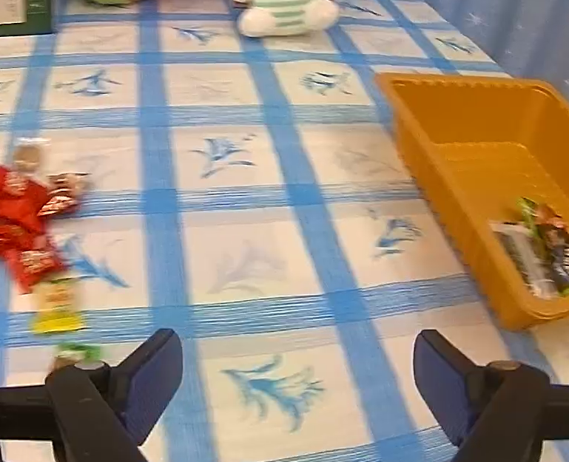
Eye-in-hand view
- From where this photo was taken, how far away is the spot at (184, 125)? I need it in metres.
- In this image, the depth of the spot at (184, 125) is roughly 0.490 metres.
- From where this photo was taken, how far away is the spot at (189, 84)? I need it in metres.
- In this image, the depth of the spot at (189, 84) is roughly 0.535 metres.
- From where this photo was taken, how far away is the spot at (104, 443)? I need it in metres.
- In this image, the depth of the spot at (104, 443) is roughly 0.074 metres.
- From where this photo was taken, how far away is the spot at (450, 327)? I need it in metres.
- In this image, the depth of the spot at (450, 327) is roughly 0.372 metres.
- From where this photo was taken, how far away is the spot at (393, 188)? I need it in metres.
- In this image, the depth of the spot at (393, 188) is roughly 0.471 metres.
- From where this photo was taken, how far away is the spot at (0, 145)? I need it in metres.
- In this image, the depth of the spot at (0, 145) is roughly 0.432 metres.
